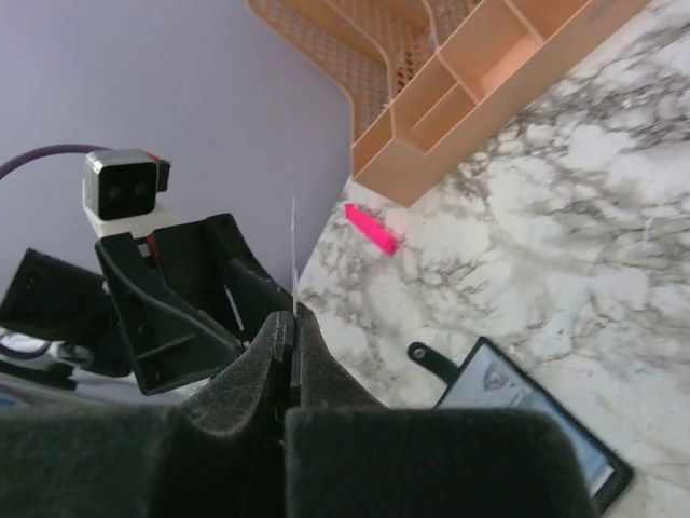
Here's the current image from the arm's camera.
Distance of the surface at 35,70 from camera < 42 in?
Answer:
Yes
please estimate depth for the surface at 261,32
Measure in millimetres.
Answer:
That's 732 mm.
